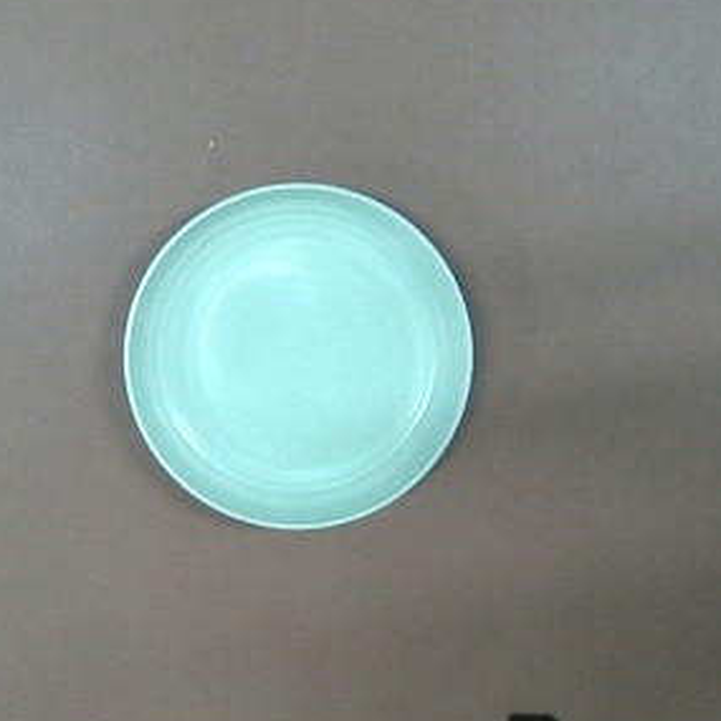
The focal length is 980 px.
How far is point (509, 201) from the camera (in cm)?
53.0
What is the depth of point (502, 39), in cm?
51.6
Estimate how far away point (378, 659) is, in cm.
57.1
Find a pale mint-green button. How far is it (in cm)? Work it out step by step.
Location: (297, 335)
Edge pixels: (125, 355), (471, 355)
Size in the image = 471 − 125 = 346 px
True size ≈ 18.7 cm
Distance from the camera = focal length × true size ÷ size in the image = 980 × 18.7 ÷ 346 = 53.0 cm
